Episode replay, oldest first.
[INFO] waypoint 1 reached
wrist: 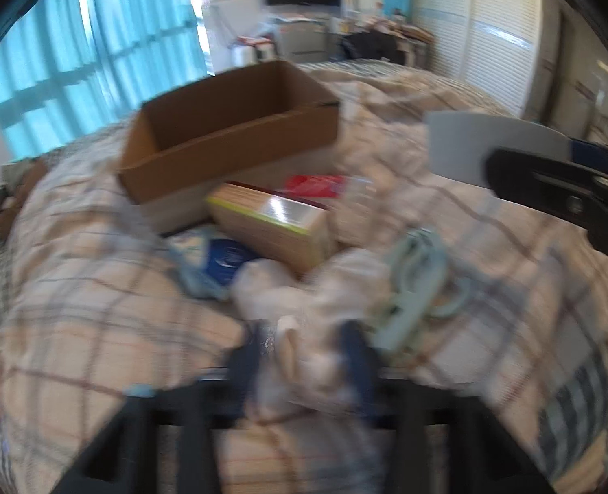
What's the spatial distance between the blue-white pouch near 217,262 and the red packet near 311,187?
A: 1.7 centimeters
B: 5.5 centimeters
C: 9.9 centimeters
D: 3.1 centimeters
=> C
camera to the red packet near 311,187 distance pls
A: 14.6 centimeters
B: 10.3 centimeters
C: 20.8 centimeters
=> C
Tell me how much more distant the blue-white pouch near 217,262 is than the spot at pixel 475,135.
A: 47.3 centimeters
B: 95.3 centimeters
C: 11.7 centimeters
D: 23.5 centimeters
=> C
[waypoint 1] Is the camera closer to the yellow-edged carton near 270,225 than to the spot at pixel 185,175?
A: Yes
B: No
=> A
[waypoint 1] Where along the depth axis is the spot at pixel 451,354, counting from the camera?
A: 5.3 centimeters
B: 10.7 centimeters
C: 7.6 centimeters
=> B
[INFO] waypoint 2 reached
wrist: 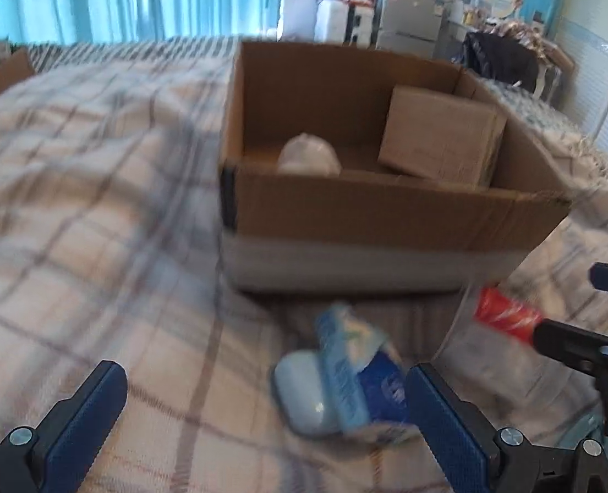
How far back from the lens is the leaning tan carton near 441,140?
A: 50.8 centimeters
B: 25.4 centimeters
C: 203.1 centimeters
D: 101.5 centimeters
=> B
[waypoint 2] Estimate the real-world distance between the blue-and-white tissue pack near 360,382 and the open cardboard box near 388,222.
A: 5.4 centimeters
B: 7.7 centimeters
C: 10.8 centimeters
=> B
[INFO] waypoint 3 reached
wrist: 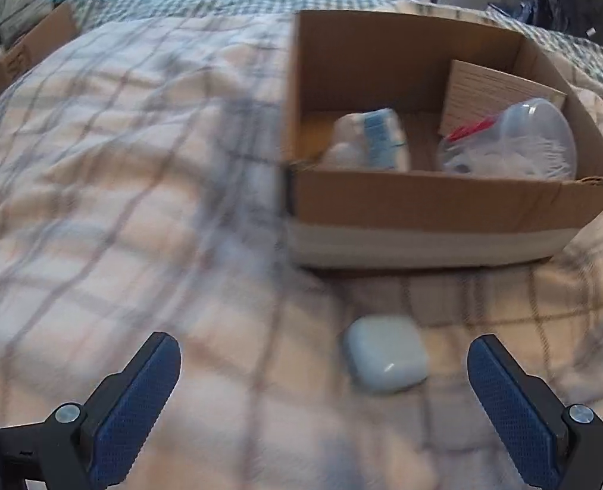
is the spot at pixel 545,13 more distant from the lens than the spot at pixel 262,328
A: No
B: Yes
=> B
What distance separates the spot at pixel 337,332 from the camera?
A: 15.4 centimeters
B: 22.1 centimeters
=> B
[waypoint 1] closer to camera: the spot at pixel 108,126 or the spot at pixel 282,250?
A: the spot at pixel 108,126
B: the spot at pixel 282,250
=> B
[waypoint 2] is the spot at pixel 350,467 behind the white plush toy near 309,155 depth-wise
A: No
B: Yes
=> A
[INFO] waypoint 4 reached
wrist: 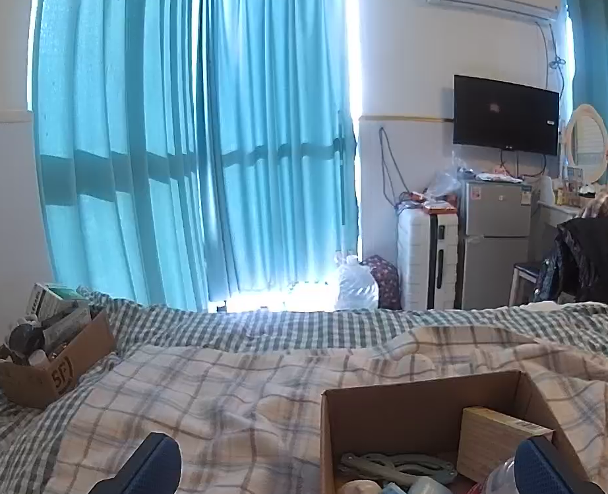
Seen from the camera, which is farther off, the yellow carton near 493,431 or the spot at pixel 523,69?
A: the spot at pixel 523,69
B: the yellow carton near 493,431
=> A
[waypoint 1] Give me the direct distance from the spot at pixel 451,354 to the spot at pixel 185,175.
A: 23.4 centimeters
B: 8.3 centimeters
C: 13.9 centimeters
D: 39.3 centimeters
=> A
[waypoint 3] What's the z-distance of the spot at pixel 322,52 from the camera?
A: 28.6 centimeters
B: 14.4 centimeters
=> A
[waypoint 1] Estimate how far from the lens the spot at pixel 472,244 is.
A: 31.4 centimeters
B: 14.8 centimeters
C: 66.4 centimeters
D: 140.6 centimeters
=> B
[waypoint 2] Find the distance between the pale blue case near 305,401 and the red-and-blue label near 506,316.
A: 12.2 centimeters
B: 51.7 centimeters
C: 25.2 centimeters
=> A
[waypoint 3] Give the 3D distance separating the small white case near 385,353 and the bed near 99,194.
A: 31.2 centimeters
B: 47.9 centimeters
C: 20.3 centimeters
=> C
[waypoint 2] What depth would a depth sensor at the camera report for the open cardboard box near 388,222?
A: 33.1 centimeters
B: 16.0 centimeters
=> B
